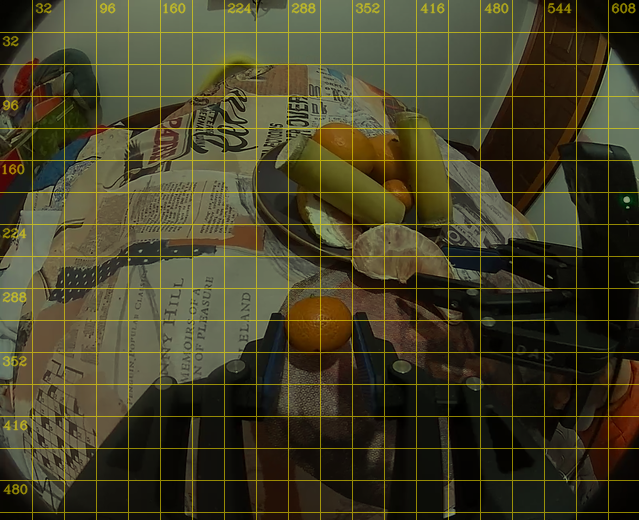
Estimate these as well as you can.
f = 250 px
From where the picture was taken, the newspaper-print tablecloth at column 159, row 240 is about 16.2 cm away.
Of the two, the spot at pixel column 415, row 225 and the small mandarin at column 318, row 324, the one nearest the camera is the small mandarin at column 318, row 324.
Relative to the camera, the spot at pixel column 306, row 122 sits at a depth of 39.9 cm.
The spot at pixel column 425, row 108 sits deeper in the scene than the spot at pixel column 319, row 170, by 134.2 cm.
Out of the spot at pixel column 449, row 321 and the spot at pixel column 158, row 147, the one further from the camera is the spot at pixel column 158, row 147.
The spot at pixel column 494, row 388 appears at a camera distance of 13.2 cm.
